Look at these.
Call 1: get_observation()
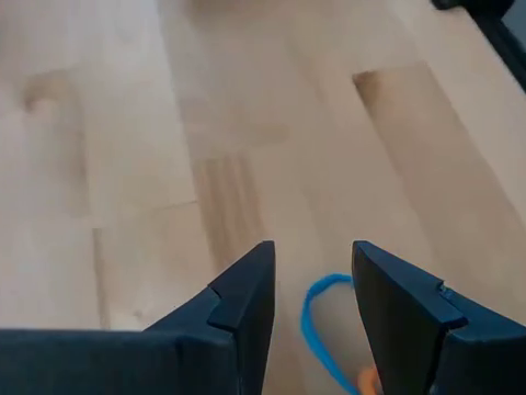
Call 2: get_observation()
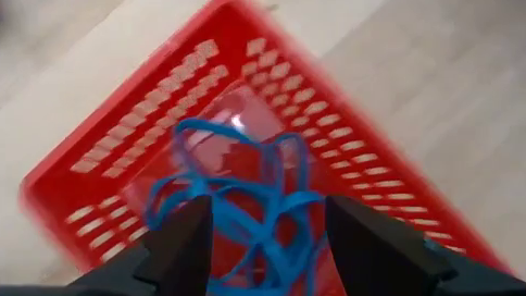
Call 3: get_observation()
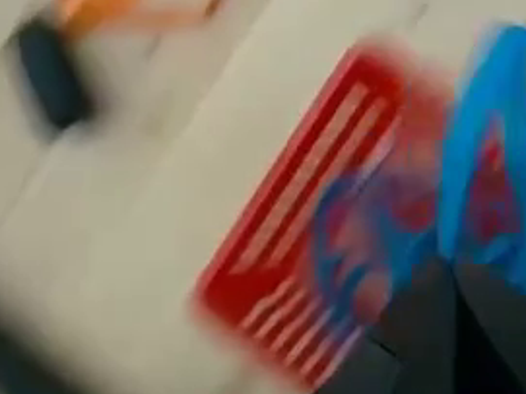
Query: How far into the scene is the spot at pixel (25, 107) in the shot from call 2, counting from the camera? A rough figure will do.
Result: 18 cm
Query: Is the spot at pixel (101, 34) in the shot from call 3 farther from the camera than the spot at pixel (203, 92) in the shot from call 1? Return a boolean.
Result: true
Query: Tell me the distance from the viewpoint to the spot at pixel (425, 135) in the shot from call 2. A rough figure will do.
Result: 19 cm
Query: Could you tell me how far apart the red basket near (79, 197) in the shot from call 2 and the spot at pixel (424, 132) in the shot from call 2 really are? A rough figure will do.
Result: 17 cm
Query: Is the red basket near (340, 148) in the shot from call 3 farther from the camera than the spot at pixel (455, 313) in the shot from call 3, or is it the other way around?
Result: the red basket near (340, 148) in the shot from call 3
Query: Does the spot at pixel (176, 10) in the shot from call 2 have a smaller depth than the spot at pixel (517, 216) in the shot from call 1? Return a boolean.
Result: false
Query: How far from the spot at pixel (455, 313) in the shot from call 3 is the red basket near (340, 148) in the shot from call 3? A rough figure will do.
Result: 16 cm
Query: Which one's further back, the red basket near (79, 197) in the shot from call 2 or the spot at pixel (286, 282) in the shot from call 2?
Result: the spot at pixel (286, 282) in the shot from call 2
